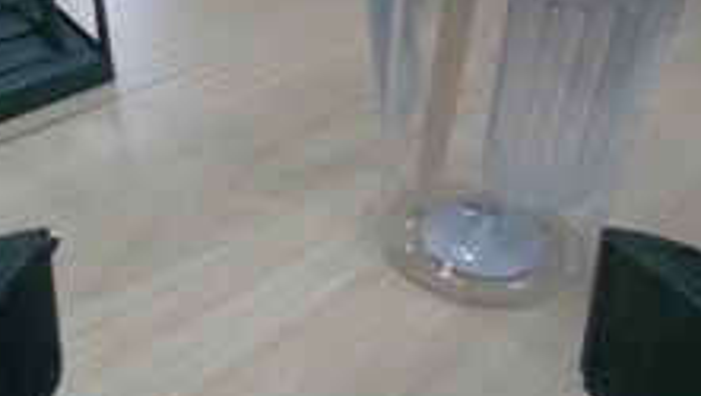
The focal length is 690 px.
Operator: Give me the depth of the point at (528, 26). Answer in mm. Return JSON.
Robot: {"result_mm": 170}
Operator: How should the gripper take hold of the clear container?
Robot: Grip it gently around its sides and keep it upright so that nothing inside falls out.
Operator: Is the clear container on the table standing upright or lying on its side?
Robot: Standing upright
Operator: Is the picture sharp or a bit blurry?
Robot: A bit blurry
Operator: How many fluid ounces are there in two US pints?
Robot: There are 32 US fluid ounces in two US pints.
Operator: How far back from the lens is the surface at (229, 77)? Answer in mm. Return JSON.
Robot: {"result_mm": 346}
